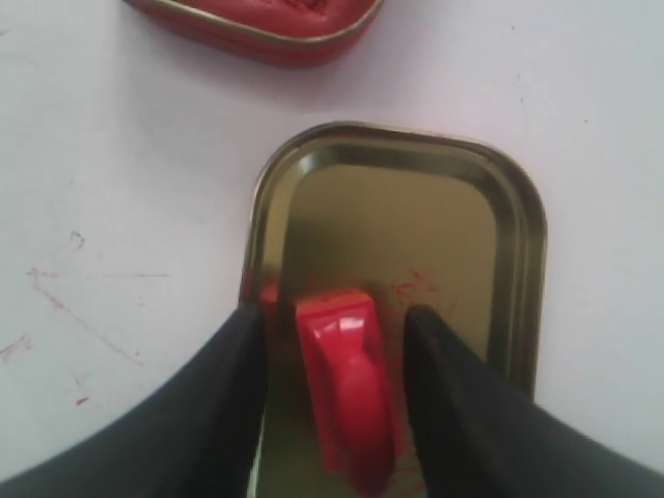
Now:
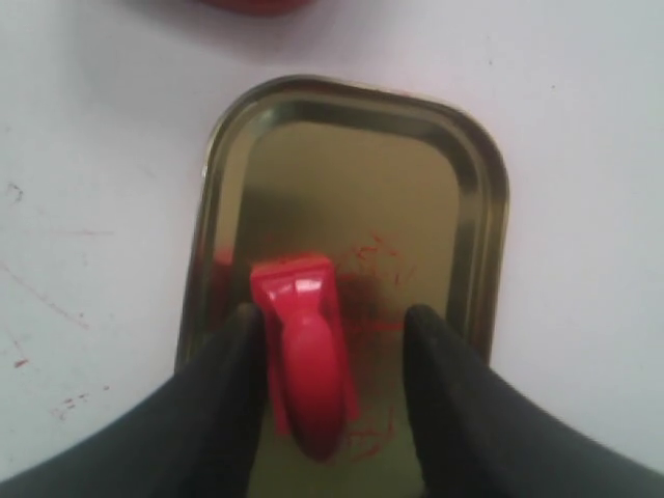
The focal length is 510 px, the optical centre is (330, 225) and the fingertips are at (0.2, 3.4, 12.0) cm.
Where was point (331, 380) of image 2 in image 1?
[376, 417]
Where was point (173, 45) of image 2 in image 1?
[219, 100]
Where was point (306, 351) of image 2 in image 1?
[352, 391]
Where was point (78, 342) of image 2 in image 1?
[135, 380]
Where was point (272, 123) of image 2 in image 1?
[313, 167]
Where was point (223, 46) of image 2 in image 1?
[266, 98]
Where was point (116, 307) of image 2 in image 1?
[170, 345]
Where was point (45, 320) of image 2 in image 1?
[104, 359]
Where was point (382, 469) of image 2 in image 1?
out of view
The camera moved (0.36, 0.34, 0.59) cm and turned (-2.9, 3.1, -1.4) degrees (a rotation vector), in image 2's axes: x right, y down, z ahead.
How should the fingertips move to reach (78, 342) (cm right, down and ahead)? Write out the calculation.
In image 1: (135, 380)
Lens distortion: small
With the camera's turn undone = (135, 380) rotated by (2.9, -3.1, 1.4) degrees = (102, 350)
Parallax in x = 102 − 78 = 24 px
Pixels from centre = 102 − 330 = -228 px
Depth = (focal length × move right − pixels from centre × move ahead) / parallax = (510 × 0.36 − (-228) × 0.59) / 24 = (183.6 − (-134.52)) / 24 = 318.12 / 24 = 13.3 cm
Right of the camera = (x − centre x) × depth / focal length = (78 − 330) × 13.3 / 510 = -6.6 cm
Down from the camera = (y − centre y) × depth / focal length = (342 − 225) × 13.3 / 510 = 3.1 cm
Offset = (right, down, depth) − fingertips = (-6.6, 3.1, 13.3) − (0.2, 3.4, 12.0) = (-6.8, -0.3, 1.3) cm
Would the fingertips close on that exact spot? no
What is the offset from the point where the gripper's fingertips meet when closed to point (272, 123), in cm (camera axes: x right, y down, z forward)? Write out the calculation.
In image 1: (313, 167)
Lens distortion: small
With the camera's turn undone = (313, 167) rotated by (2.9, -3.1, 1.4) degrees = (287, 140)
Parallax in y = 140 − 123 = 17 px
Pixels from centre = 140 − 225 = -85 px
Depth = (focal length × move down − pixels from centre × move ahead) / parallax = (510 × 0.34 − (-85) × 0.59) / 17 = (173.4 − (-50.15)) / 17 = 223.55 / 17 = 13.2 cm
Right of the camera = (x − centre x) × depth / focal length = (272 − 330) × 13.2 / 510 = -1.5 cm
Down from the camera = (y − centre y) × depth / focal length = (123 − 225) × 13.2 / 510 = -2.6 cm
Offset = (right, down, depth) − fingertips = (-1.5, -2.6, 13.2) − (0.2, 3.4, 12.0) = (-1.7, -6.0, 1.2) cm
Would the fingertips close on that exact spot? no
